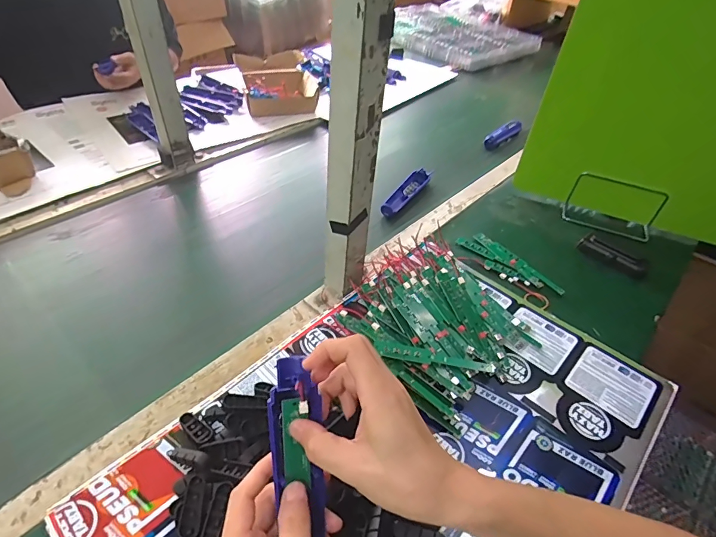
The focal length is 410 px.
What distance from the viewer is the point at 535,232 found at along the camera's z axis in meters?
0.732

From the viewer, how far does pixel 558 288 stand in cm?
62.3

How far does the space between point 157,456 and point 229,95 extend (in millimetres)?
899

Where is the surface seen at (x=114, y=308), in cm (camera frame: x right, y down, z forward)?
(-34.5, 5.6, 57.9)

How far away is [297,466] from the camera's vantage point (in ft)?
1.003

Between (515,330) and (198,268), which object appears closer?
(515,330)

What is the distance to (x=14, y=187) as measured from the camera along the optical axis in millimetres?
724

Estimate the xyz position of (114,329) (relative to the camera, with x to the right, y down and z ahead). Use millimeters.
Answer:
(-335, 83, 562)

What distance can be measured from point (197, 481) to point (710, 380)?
1.107 metres

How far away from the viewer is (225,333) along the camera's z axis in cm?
60.0

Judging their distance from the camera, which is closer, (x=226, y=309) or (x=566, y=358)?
(x=566, y=358)

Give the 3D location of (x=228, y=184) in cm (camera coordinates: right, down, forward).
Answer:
(-25.9, -16.8, 81.5)

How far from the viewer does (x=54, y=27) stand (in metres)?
0.997

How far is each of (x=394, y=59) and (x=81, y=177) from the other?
3.683 ft

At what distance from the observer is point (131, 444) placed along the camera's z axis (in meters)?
0.423

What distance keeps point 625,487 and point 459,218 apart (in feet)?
1.514

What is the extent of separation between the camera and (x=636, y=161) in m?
0.718

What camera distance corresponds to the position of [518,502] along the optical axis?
0.923ft

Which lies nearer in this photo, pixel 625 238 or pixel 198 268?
pixel 198 268

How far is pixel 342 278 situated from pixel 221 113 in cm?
64.1

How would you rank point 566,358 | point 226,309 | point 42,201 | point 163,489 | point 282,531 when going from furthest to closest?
point 42,201 > point 226,309 > point 566,358 > point 163,489 > point 282,531

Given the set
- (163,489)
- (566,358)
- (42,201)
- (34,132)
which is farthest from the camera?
(34,132)

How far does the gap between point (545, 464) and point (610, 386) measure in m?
0.141
